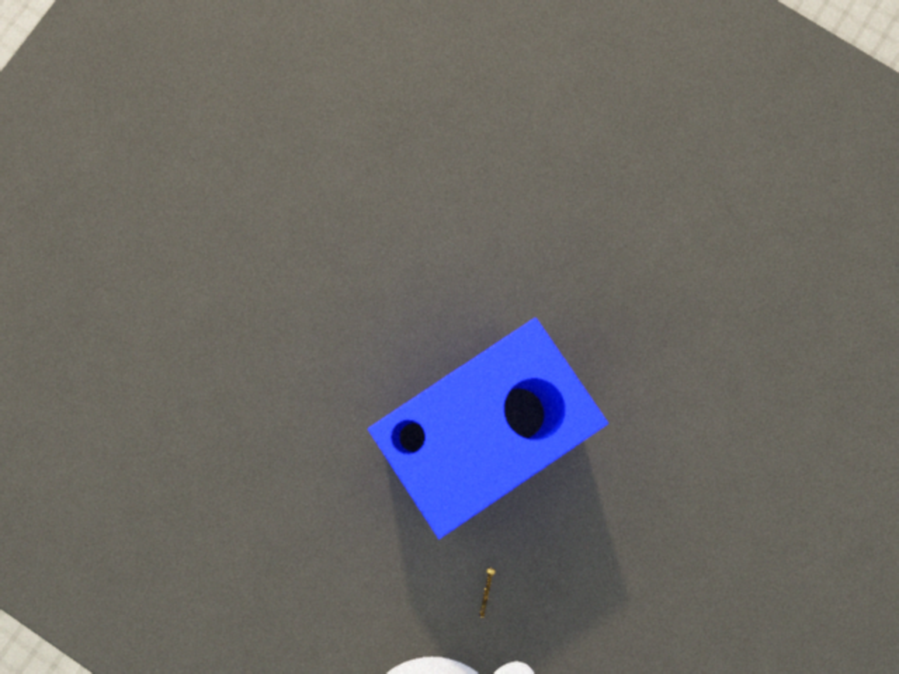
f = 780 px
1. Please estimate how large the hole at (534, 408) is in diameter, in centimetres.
3.0
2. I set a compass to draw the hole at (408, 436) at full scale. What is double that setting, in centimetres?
1.7
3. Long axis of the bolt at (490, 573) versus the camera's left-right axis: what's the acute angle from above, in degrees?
78
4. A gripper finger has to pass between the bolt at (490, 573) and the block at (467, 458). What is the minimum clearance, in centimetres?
3.6
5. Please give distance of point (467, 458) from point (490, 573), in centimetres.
10.1
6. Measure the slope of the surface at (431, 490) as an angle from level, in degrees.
0
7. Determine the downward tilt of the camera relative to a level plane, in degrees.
83
